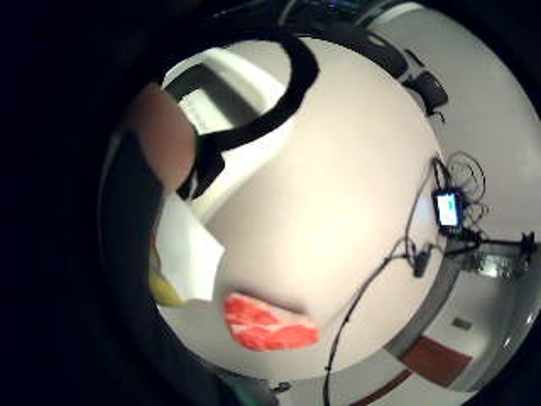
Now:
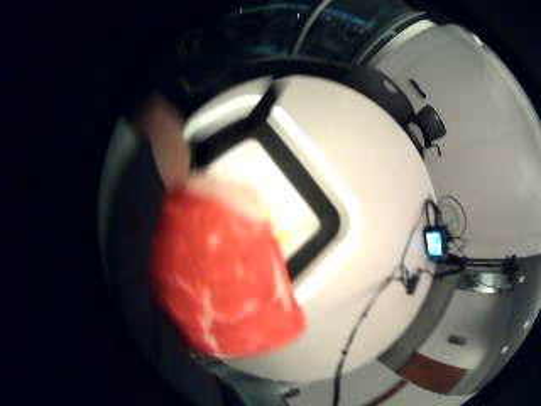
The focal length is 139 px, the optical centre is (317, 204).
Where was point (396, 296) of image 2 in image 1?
[399, 279]
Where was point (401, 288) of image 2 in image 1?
[406, 268]
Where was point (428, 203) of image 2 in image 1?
[436, 162]
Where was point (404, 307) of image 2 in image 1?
[411, 291]
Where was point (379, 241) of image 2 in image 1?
[371, 194]
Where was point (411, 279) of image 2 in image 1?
[419, 257]
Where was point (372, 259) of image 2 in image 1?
[361, 221]
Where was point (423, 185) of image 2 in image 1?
[428, 140]
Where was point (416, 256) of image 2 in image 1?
[425, 227]
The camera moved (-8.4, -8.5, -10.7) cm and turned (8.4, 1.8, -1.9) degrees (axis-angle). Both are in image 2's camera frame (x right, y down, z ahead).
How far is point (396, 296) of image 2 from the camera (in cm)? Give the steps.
Same point in image 1: (399, 279)
Lens distortion: too large to triangulate
Depth: about 36.6 cm
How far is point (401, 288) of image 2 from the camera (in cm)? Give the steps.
Same point in image 1: (406, 268)
Lens distortion: too large to triangulate
Depth: about 38.0 cm
